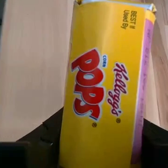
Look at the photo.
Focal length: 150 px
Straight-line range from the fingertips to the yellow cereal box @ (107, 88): 4.8 cm.
